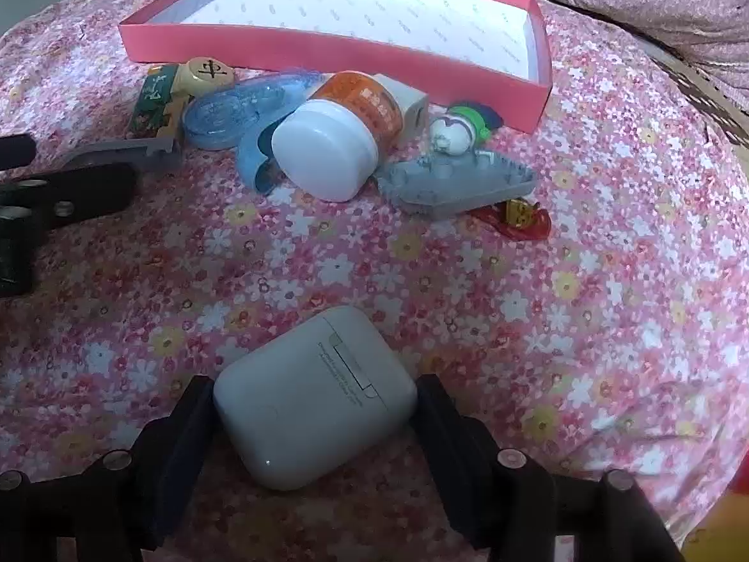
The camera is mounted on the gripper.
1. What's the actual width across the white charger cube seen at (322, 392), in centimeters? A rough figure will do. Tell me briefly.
5 cm wide.
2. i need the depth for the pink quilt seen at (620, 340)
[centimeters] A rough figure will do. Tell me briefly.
Somewhere near 12 cm.
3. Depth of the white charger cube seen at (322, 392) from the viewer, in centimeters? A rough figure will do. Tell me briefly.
10 cm or so.
